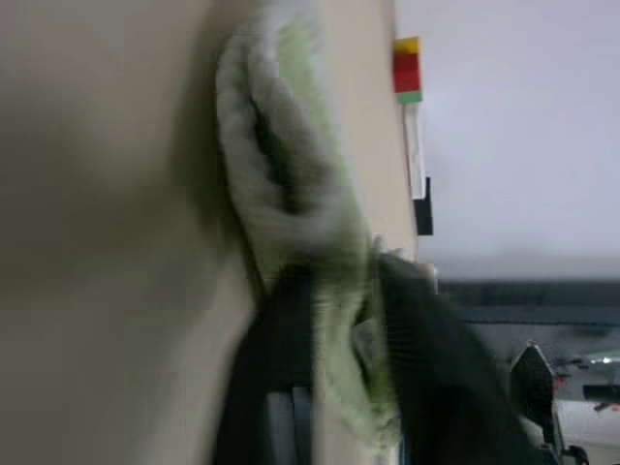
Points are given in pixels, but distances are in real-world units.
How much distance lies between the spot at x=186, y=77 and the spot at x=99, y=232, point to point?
4.1 centimeters

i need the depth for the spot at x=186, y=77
8.7 centimeters

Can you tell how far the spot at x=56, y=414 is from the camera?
6.2 centimeters

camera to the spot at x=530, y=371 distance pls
27.2 centimeters

